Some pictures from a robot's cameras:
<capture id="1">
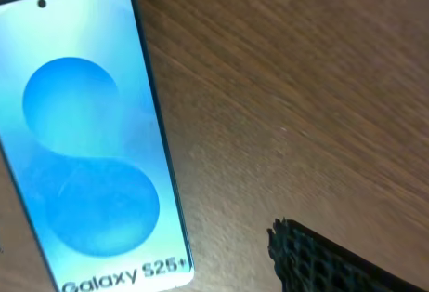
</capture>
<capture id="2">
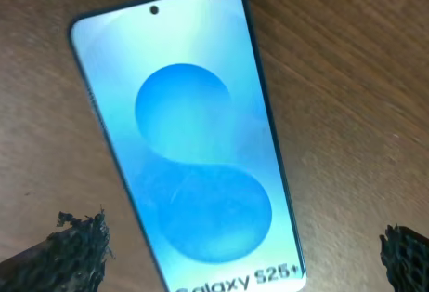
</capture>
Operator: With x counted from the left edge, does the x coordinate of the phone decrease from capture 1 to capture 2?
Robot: No
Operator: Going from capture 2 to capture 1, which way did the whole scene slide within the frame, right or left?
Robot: Left
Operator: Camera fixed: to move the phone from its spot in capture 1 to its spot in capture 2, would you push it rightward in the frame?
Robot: Yes
